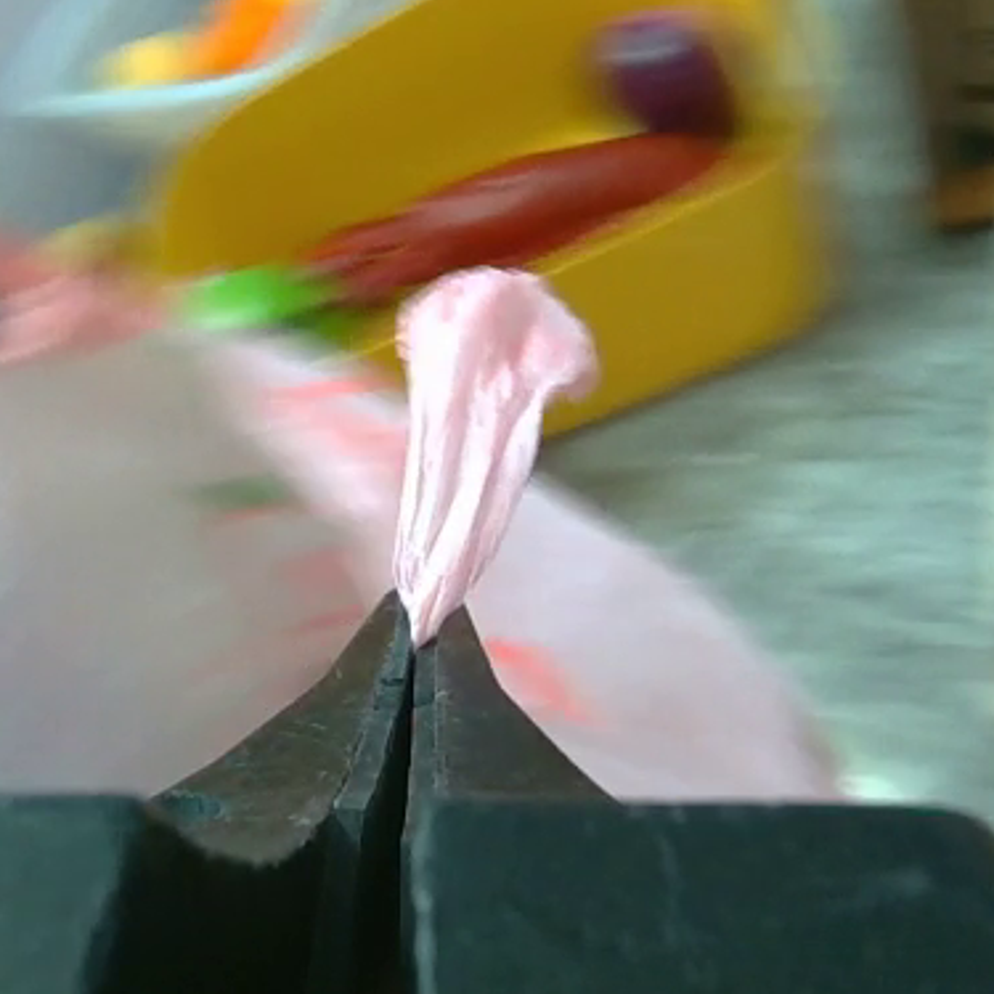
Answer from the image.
Please say whether the yellow tub at (470,80) appears left or right of the purple vegetable in the photo.
A) right
B) left
B
Quick one: the purple vegetable narrower than 3 centimeters?
A) No
B) Yes
A
